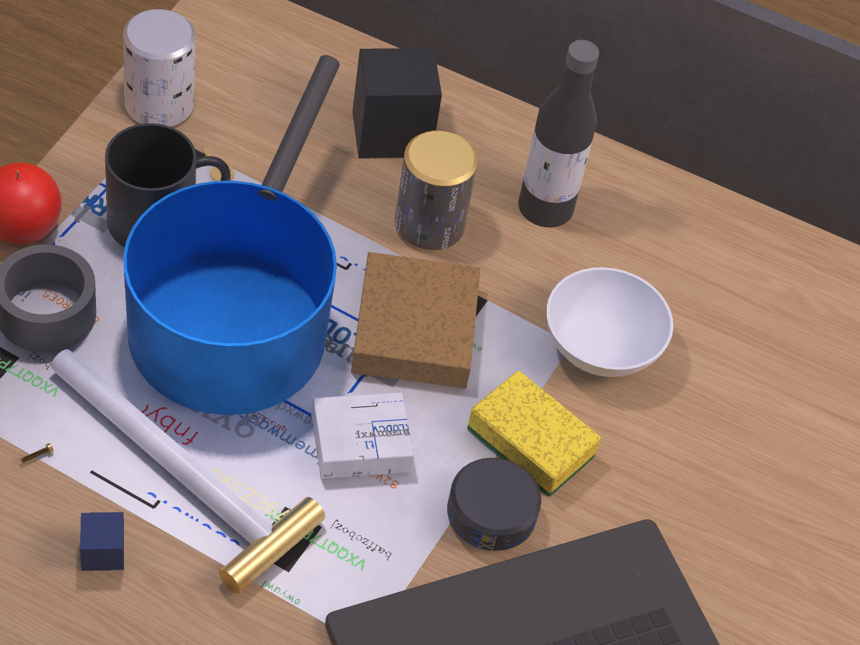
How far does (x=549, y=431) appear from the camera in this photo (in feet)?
6.080

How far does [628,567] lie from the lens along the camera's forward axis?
70.78 inches

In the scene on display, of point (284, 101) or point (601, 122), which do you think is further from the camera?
point (601, 122)

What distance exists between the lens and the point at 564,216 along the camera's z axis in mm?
2049

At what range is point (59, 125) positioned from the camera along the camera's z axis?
10.190 feet

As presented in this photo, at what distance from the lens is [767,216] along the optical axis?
2.100 metres

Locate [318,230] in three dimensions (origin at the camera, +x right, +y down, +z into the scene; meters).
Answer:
(-0.107, -0.089, 1.878)

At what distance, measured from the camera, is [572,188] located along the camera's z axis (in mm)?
2015

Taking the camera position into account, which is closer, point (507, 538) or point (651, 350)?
point (507, 538)

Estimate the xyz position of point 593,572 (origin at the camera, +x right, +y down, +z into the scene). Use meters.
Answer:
(0.150, 0.229, 1.791)

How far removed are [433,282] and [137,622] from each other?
46.2cm

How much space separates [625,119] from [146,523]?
31.90 inches

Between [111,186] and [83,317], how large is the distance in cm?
13.8

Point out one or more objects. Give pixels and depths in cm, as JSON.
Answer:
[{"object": "box", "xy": [362, 435], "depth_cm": 183.3}, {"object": "can", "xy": [494, 504], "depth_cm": 179.6}]

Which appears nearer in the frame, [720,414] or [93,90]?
[720,414]

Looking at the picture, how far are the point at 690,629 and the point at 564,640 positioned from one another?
11.8 cm

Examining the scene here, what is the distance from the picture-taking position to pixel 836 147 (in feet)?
7.089

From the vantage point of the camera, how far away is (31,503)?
1.783 metres
